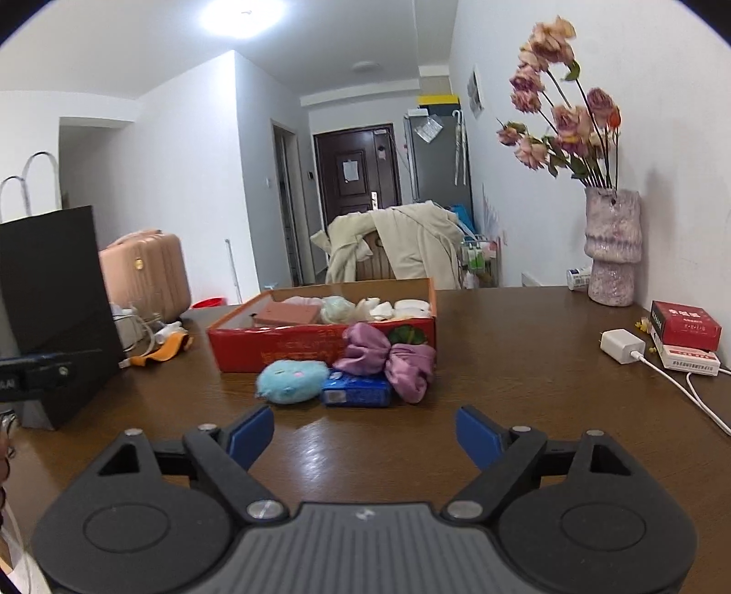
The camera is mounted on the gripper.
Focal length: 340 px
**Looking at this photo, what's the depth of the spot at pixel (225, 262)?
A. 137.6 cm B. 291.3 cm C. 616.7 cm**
B

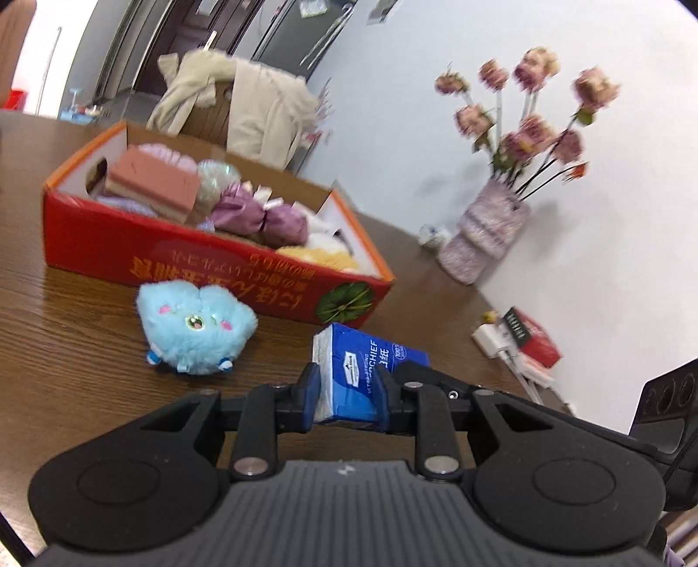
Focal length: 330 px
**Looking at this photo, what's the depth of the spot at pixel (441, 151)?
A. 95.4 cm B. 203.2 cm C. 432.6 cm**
A

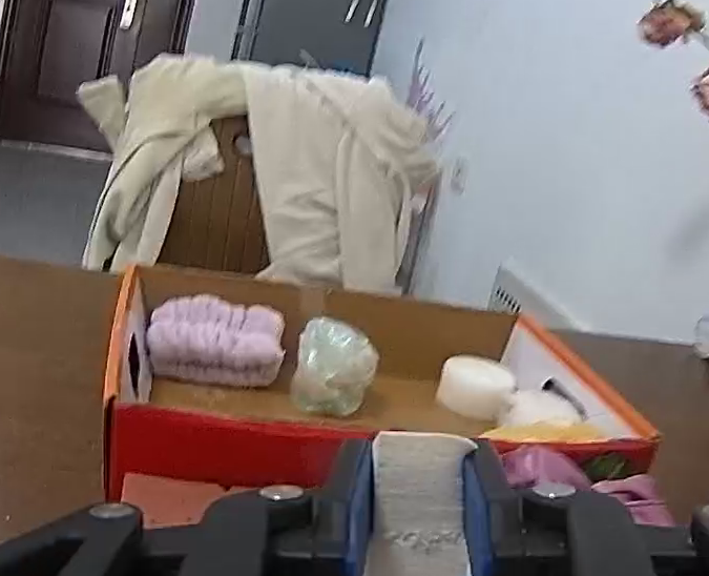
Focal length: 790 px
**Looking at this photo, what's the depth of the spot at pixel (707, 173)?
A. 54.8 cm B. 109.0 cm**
B

